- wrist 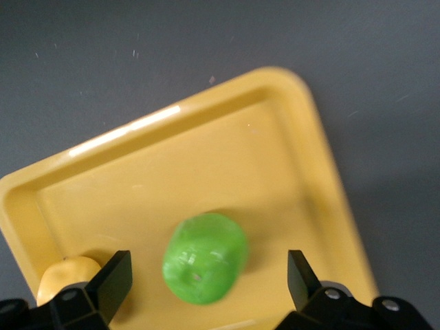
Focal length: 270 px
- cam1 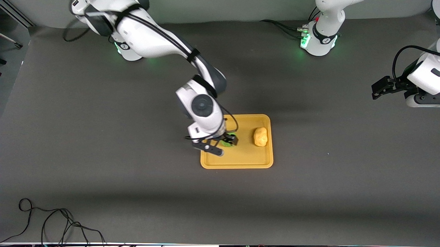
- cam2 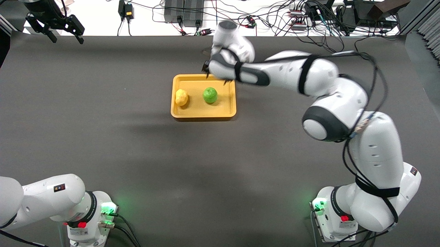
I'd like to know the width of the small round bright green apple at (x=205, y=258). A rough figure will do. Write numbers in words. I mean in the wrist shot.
Seven centimetres

